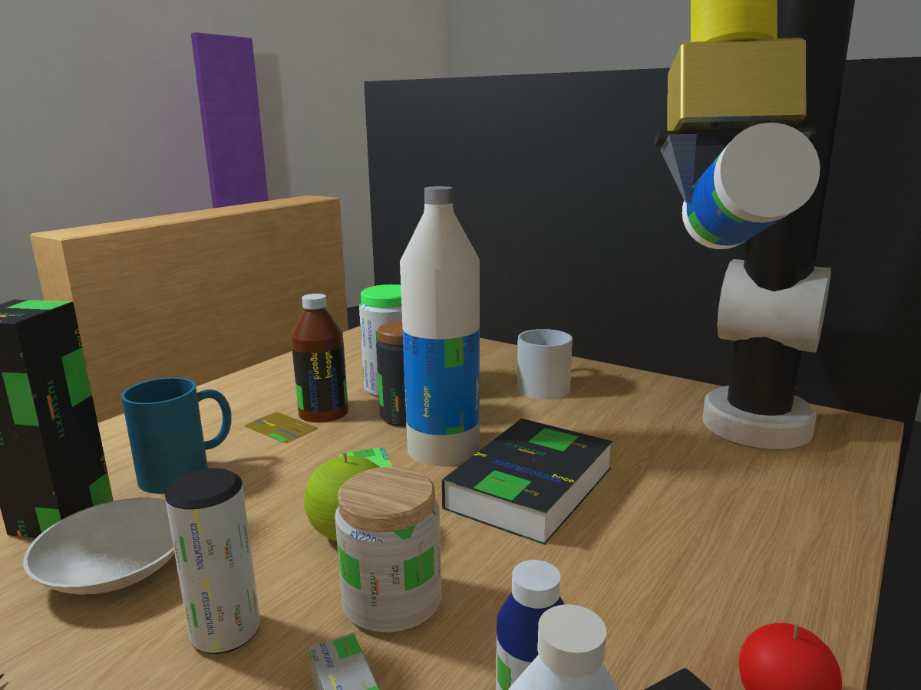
- front-most of the box at (x=46, y=419), the bottle at (x=440, y=336): box
- front-most of the book at (x=527, y=479), the mug at (x=544, y=363): book
- larger camera distance the point at (x=706, y=203) or the point at (x=447, y=344): point at (x=447, y=344)
- camera-to-point at (x=244, y=512) distance (centimeters): 50.3
- depth of the point at (x=358, y=333) (centimeters): 126.2
- nearest to cam (the point at (x=774, y=451)|the point at (x=129, y=212)): point at (x=774, y=451)
- the point at (x=100, y=376) camera range (centimeters): 153.0
